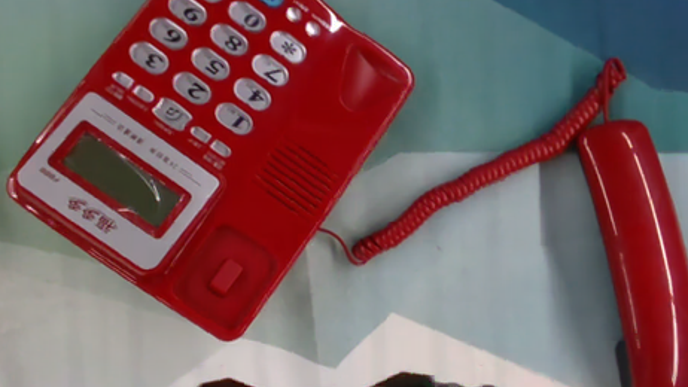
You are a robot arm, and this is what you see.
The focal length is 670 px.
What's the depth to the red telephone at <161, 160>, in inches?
14.8
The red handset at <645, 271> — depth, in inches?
16.5
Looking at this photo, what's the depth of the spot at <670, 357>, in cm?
42.8
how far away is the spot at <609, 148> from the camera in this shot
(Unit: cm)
41.9
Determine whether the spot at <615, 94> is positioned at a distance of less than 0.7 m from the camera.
yes
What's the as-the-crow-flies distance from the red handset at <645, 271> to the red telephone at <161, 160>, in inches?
11.8
